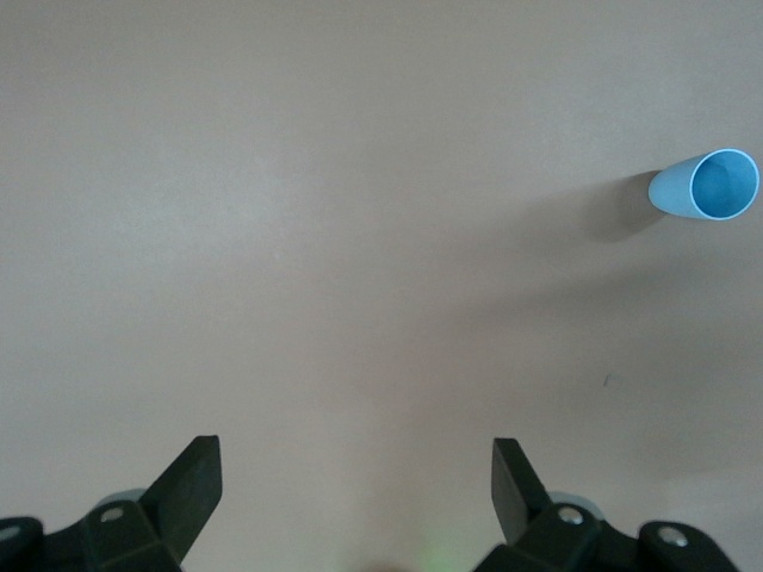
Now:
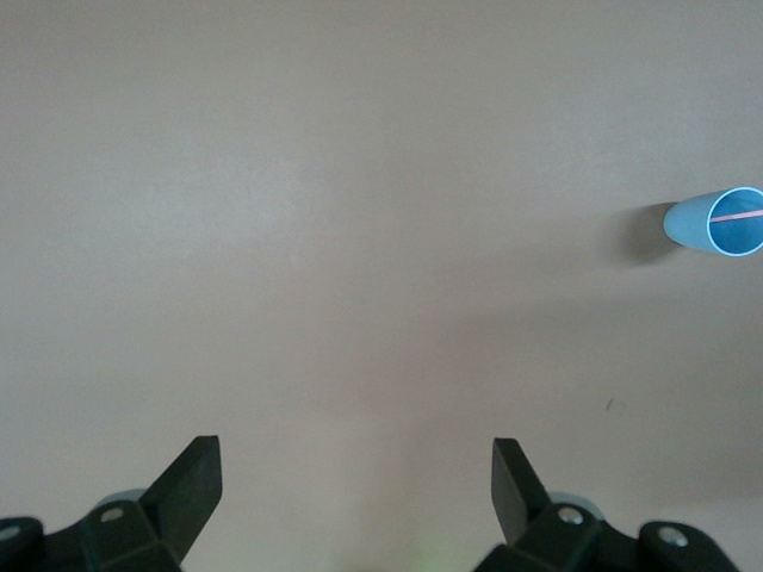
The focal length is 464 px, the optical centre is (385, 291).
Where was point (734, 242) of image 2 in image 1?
[719, 206]
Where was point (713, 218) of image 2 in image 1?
[696, 184]
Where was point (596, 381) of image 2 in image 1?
[591, 358]
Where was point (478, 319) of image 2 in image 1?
[467, 303]
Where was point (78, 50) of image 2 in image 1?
[44, 61]
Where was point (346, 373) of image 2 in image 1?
[339, 367]
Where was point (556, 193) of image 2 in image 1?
[536, 170]
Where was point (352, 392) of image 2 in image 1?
[346, 385]
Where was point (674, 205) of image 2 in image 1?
[658, 173]
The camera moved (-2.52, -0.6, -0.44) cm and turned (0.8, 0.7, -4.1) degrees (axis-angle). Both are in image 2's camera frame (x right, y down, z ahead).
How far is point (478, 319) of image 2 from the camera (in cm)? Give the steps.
Match in image 1: (467, 303)
Lens distortion: small
Corrected for the turn = (467, 303) rotated by (-0.8, -0.7, 4.1) degrees = (460, 315)
Parallax in x = 460 − 478 = -18 px
Pixels from centre = 460 − 385 = 75 px
Depth = (focal length × move right − pixels from centre × move ahead) / parallax = (464 × (-2.52) − 75 × (-0.44)) / (-18) = (-1169.28 − (-33)) / (-18) = -1136.28 / (-18) = 63.1 cm
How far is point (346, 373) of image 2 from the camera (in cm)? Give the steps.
Match in image 1: (339, 367)
Lens distortion: small
Corrected for the turn = (339, 367) rotated by (-0.8, -0.7, 4.1) degrees = (328, 370)
Parallax in x = 328 − 346 = -18 px
Pixels from centre = 328 − 385 = -57 px
Depth = (focal length × move right − pixels from centre × move ahead) / parallax = (464 × (-2.52) − (-57) × (-0.44)) / (-18) = (-1169.28 − 25.08) / (-18) = -1194.36 / (-18) = 66.4 cm
